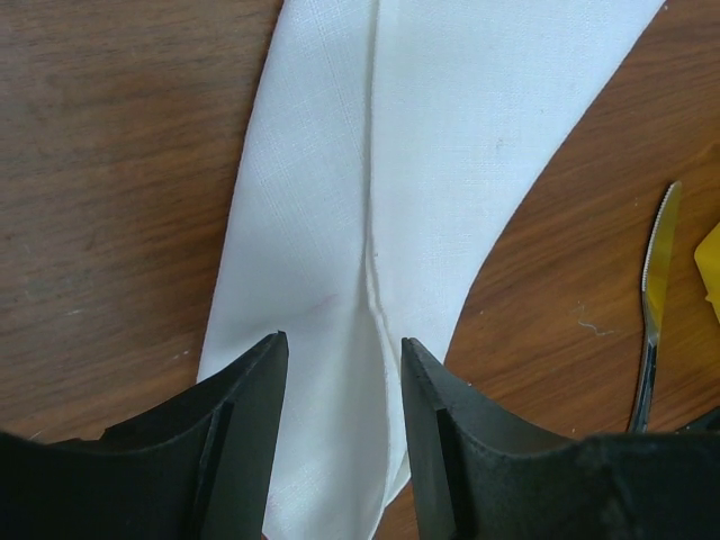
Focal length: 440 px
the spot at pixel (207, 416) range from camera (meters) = 0.081
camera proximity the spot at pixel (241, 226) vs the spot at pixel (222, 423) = spot at pixel (222, 423)
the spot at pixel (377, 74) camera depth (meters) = 0.161
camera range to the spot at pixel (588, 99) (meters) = 0.198
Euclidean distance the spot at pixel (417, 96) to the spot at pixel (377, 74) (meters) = 0.019
